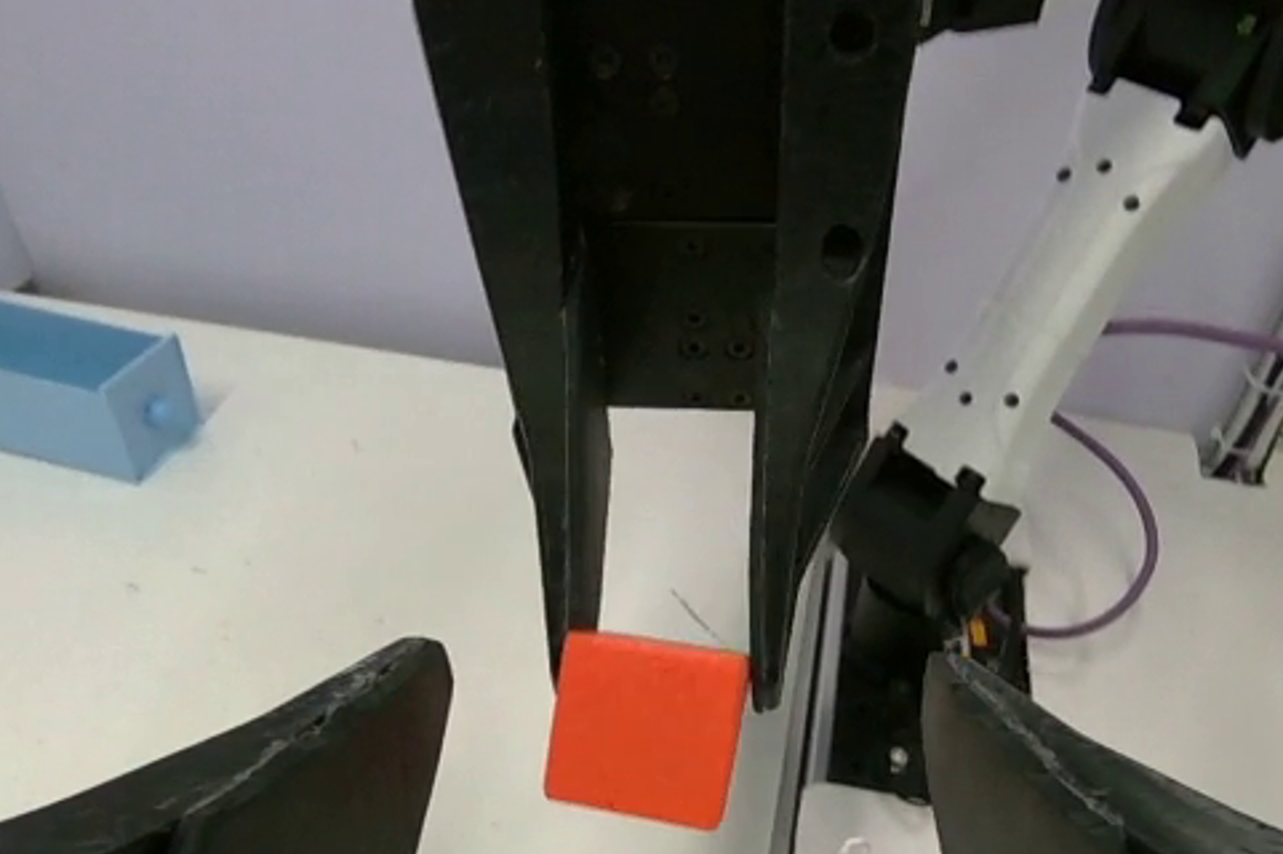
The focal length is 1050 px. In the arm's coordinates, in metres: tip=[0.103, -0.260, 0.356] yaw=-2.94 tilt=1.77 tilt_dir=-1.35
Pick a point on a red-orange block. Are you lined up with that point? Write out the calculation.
Red-orange block: at (646, 711)
Going straight down, the gripper lands at: (669, 778)
Offset right in the image ≈ -0.004 m
Offset up in the image ≈ 0.009 m
Image right, in the arm's axes = (cos(yaw), sin(yaw)) = (cos(-2.94), sin(-2.94)) = (-0.980, -0.200)
Image up, in the arm's axes = (-sin(yaw), cos(yaw)) = (0.200, -0.980)
Move = offset right × image right + offset up × image up = -0.004 × (-0.980, -0.200) + 0.009 × (0.200, -0.980) = (0.006, -0.008) m
Target = tip + move = (0.103, -0.260) + (0.006, -0.008) = (0.109, -0.268) m
Length of the move = √(0.006² + (-0.008)²) = 0.010 m
Lined up (within 0.02 m)? 0.010 < 0.02, so yes
